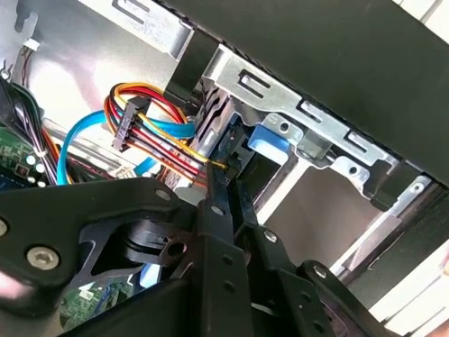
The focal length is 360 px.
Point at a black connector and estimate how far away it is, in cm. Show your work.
Position in the image: (139, 104)
Endpoints: (121, 151), (141, 96)
Size in pixels = sqrt((141 - 121)^2 + (151 - 96)^2) = 59 px
Real size: about 2.5 cm
Distance from the camera = focal length * real size / size in pixels = 360 * 2.5 / 59 = 15.3 cm
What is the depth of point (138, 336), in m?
0.069
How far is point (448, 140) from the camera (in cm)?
12.8
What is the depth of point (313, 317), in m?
0.086
